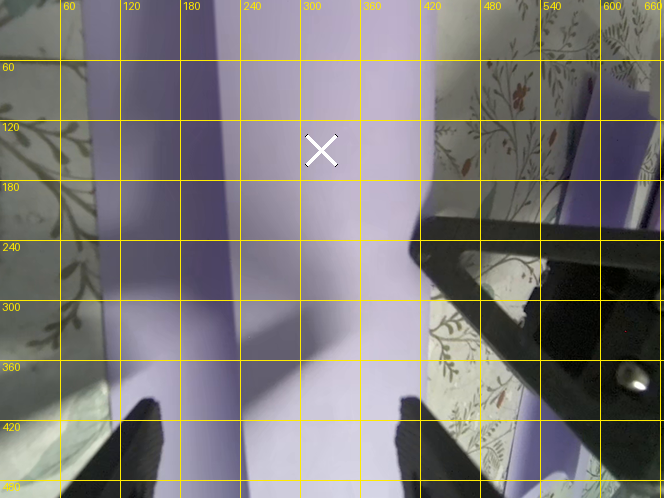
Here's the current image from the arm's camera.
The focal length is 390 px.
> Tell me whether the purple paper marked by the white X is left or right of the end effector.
right
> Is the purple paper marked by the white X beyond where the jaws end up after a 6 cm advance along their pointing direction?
no
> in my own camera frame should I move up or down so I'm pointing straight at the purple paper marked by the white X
up
